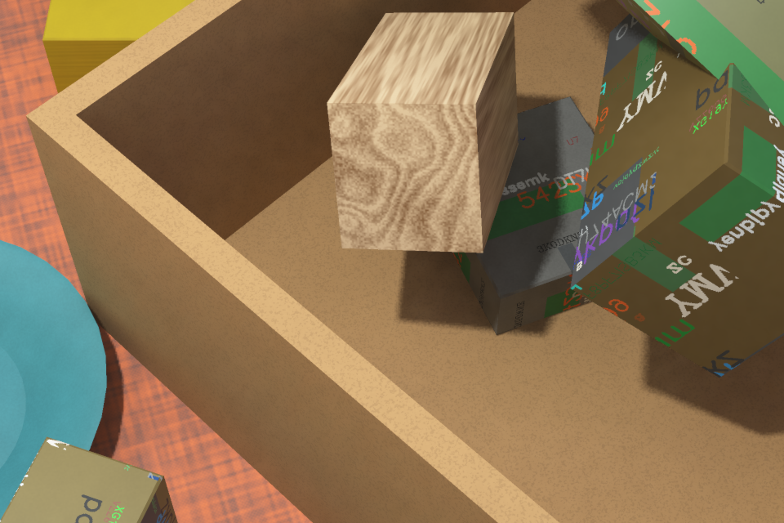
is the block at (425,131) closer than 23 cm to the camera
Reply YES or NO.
NO.
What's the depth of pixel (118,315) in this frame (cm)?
52.0 cm.
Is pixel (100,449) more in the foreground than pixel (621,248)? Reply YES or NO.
NO.
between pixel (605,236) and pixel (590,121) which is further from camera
Pixel (590,121).
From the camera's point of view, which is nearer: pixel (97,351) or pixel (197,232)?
Pixel (197,232).
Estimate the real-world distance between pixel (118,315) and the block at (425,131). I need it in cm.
14.0 cm.
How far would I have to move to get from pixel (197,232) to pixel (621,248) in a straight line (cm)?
13.1 cm.
